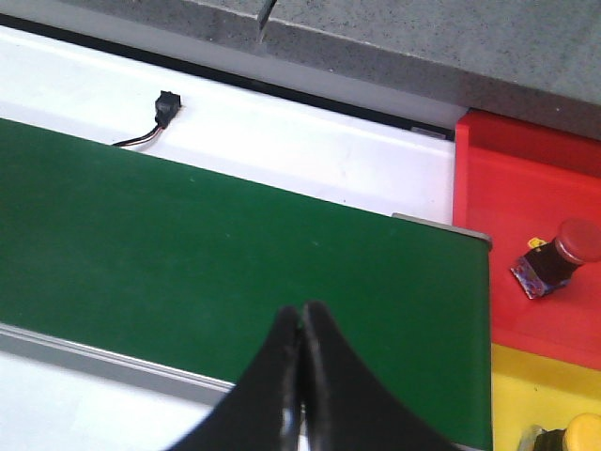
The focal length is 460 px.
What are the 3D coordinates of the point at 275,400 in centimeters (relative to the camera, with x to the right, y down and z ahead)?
(-0.3, 2.9, 7.2)

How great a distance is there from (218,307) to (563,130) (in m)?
0.381

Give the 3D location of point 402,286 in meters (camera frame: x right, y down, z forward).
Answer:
(0.073, 0.049, 0.321)

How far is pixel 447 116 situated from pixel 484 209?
0.107 metres

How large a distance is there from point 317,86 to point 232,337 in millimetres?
308

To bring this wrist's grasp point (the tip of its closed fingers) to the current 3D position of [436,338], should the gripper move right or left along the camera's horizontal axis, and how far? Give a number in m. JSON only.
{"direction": "right", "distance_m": 0.087}

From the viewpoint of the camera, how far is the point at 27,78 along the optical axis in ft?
1.577

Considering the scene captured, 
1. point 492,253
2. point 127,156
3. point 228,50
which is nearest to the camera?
point 127,156

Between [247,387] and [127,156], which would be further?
[127,156]

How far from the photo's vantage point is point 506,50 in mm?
451

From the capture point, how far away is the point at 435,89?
45.0cm

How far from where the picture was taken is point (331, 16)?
0.447m

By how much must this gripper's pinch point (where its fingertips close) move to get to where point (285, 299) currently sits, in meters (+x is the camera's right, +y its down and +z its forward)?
(-0.011, 0.024, 0.188)

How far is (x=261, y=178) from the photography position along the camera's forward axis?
1.457ft

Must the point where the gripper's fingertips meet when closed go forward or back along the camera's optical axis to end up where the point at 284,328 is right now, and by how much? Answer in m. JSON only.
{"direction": "back", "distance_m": 0.019}

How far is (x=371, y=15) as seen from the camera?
457 mm

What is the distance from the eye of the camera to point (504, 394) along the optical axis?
1.165ft

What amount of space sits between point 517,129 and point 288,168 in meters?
0.236

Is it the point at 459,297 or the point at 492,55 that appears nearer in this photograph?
the point at 459,297

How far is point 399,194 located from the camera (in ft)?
1.494

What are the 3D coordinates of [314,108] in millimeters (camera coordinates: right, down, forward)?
(18, -117, 509)

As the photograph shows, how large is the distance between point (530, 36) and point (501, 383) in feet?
1.111

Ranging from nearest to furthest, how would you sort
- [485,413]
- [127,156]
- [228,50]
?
1. [485,413]
2. [127,156]
3. [228,50]

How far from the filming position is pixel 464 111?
475 mm

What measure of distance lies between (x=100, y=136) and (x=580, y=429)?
0.446 m

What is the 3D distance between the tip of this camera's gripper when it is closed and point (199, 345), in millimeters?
181

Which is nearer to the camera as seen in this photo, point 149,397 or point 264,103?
point 149,397
